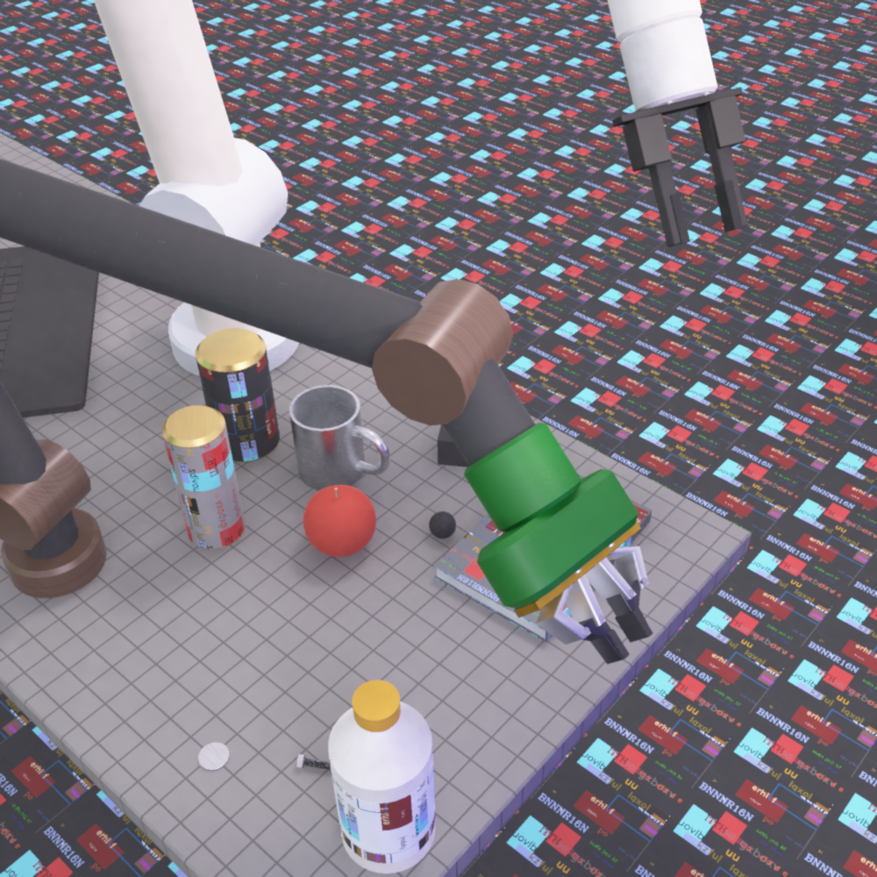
which one is more distant the bolt @ (311, 763) or the ball @ (442, 524) Answer: That would be the ball.
Can you tell if the point at (858, 400) is closer to the camera than the can @ (240, 390)? Answer: No
How big is the depth gap between the point at (753, 687) and the point at (350, 475)? Answer: Looks like 22.3 inches.
how far between the can @ (240, 390) and the bolt @ (311, 763) Answer: Roughly 14.2 inches in a straight line.
Along the viewing direction, how far away is the point at (198, 424)? Answer: Roughly 36.3 inches from the viewpoint.
